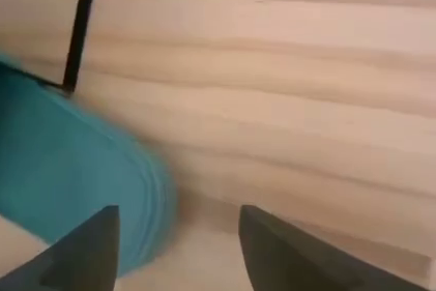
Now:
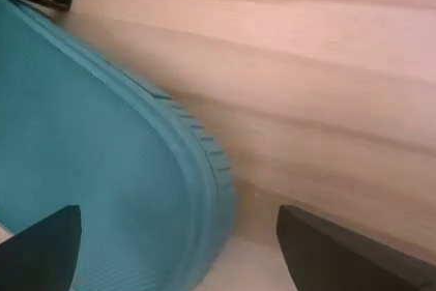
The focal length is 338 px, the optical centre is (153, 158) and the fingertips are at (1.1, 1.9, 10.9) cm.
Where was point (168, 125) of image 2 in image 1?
[139, 158]
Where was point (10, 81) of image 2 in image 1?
[37, 134]
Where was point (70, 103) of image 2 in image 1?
[79, 146]
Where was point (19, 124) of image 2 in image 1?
[42, 162]
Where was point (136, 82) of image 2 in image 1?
[120, 132]
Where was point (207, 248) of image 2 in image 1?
[157, 232]
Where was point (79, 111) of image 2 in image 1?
[85, 150]
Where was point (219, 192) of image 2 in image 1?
[166, 195]
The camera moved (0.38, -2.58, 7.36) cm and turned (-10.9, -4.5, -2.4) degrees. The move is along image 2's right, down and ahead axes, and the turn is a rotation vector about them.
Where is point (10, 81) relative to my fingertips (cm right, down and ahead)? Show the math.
Match in image 1: (37, 134)
Lens distortion: small
Corrected for the turn = (37, 134) rotated by (10.9, 4.5, 2.4) degrees = (65, 65)
Parallax in x = 65 - 10 = 55 px
Pixels from centre = 65 - 153 = -88 px
Depth = (focal length * move right - pixels from centre * move ahead) / parallax = (338 * 0.38 - (-88) * 7.36) / 55 = (128.44 - (-647.68)) / 55 = 776.12 / 55 = 14.1 cm
Right of the camera = (x - centre x) * depth / focal length = (10 - 153) * 14.1 / 338 = -6.0 cm
Down from the camera = (y - centre y) * depth / focal length = (81 - 158) * 14.1 / 338 = -3.2 cm
Offset = (right, down, depth) - fingertips = (-6.0, -3.2, 14.1) - (1.1, 1.9, 10.9) = (-7.1, -5.1, 3.2) cm
Is that point where the fingertips would close? no
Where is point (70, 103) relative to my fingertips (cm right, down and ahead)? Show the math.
Match in image 1: (79, 146)
Lens distortion: small
Corrected for the turn = (79, 146) rotated by (10.9, 4.5, 2.4) degrees = (107, 78)
Parallax in x = 107 - 70 = 37 px
Pixels from centre = 107 - 153 = -46 px
Depth = (focal length * move right - pixels from centre * move ahead) / parallax = (338 * 0.38 - (-46) * 7.36) / 37 = (128.44 - (-338.56)) / 37 = 467 / 37 = 12.6 cm
Right of the camera = (x - centre x) * depth / focal length = (70 - 153) * 12.6 / 338 = -3.1 cm
Down from the camera = (y - centre y) * depth / focal length = (103 - 158) * 12.6 / 338 = -2.1 cm
Offset = (right, down, depth) - fingertips = (-3.1, -2.1, 12.6) - (1.1, 1.9, 10.9) = (-4.2, -4.0, 1.7) cm
Is that point where the fingertips would close? no
